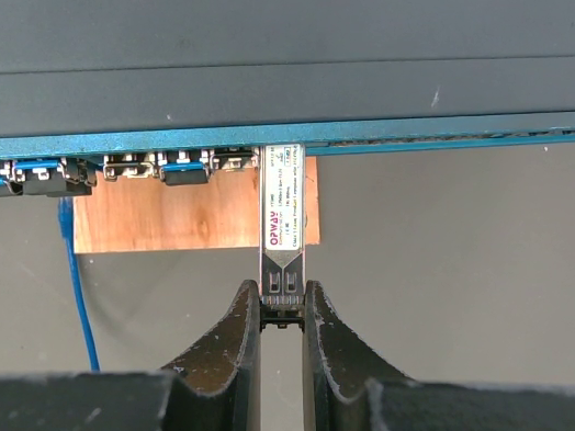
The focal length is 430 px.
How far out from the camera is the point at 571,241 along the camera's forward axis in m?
0.453

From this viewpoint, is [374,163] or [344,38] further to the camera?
[374,163]

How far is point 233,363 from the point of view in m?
0.081

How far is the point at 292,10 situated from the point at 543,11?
7.3 centimetres

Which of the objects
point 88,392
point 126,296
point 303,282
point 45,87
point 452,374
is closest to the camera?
point 88,392

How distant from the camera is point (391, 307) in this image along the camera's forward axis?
422 mm

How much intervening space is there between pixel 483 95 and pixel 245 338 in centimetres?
9.3

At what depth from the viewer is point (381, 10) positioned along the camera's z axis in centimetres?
11.8

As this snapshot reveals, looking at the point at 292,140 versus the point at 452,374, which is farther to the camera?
the point at 452,374

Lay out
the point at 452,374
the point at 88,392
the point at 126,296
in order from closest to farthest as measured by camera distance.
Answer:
the point at 88,392
the point at 126,296
the point at 452,374

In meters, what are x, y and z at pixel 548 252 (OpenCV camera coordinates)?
(0.279, 0.040, 0.448)

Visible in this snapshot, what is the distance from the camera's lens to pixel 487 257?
1.440 ft

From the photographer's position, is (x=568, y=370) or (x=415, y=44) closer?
(x=415, y=44)

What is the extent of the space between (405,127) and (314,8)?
4.1 centimetres

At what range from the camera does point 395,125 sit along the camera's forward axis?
0.391 ft

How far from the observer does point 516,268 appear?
442mm

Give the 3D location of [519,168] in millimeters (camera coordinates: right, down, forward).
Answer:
(248, -50, 452)

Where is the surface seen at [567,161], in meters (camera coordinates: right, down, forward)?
(0.306, -0.059, 0.460)

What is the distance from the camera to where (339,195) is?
1.390 feet

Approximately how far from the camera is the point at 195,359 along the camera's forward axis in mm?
82

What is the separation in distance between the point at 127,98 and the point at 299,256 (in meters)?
0.065

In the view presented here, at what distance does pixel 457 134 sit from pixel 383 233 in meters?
0.311

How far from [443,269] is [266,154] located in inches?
13.94
